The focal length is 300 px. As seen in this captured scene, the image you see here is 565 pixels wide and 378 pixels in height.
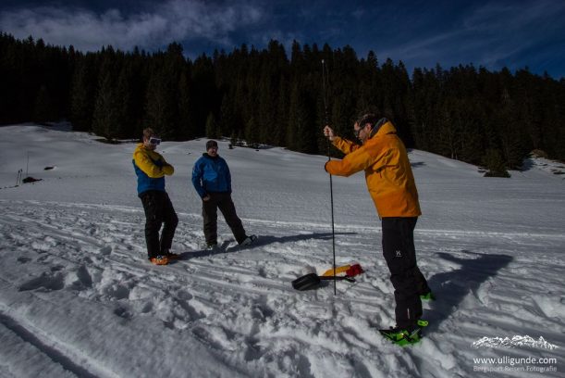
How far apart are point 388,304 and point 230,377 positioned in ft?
6.06

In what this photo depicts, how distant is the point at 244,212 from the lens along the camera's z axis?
998cm

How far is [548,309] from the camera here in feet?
9.79

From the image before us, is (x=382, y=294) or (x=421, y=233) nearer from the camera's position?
(x=382, y=294)

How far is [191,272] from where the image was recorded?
3994mm

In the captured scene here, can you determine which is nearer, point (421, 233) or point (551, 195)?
point (421, 233)

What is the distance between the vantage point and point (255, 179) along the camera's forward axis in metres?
19.9

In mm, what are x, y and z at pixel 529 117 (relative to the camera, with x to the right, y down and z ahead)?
(62361, -18101, 75000)

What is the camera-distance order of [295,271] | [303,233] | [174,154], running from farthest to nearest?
[174,154] > [303,233] > [295,271]

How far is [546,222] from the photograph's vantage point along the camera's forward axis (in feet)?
27.5

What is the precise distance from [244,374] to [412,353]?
4.41 feet

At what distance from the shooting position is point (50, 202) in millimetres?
10648

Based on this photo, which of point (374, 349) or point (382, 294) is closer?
point (374, 349)

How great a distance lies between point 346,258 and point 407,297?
210 cm

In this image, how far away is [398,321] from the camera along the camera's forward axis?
257cm

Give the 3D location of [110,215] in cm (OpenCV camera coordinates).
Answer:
(-483, 74, 834)

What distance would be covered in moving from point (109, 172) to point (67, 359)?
75.0 ft

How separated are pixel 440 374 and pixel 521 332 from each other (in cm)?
112

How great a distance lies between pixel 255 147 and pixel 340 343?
43.4 meters

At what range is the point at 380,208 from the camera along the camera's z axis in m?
2.88

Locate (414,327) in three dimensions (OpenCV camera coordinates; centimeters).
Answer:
(112, 117, 252)

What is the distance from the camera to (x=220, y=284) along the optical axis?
11.8 feet

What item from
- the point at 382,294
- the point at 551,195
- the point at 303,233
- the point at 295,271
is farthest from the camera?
the point at 551,195
